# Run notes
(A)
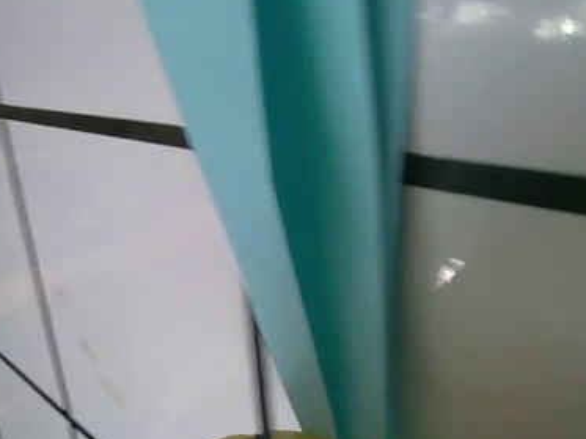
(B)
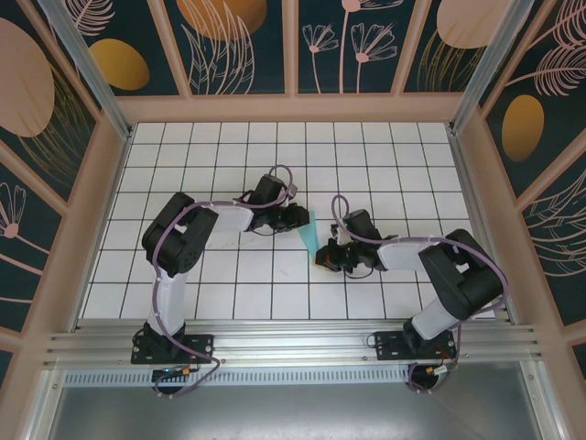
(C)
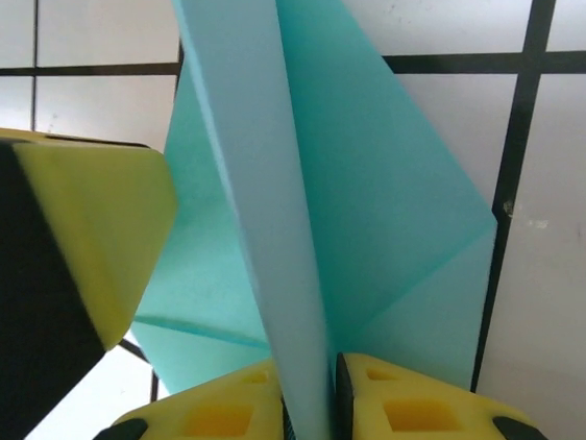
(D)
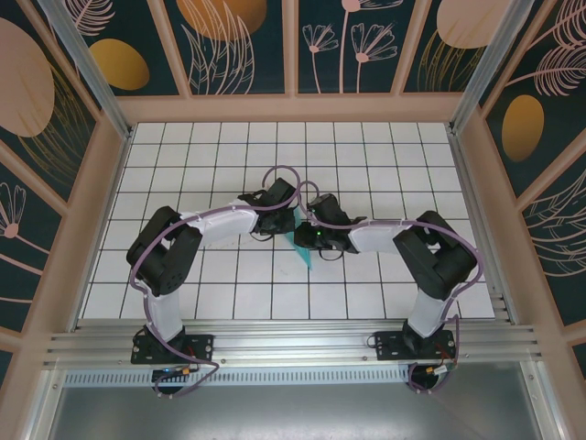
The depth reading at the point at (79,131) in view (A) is 134 mm.
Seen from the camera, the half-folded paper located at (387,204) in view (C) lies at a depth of 85 mm.
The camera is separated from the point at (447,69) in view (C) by 85 mm.
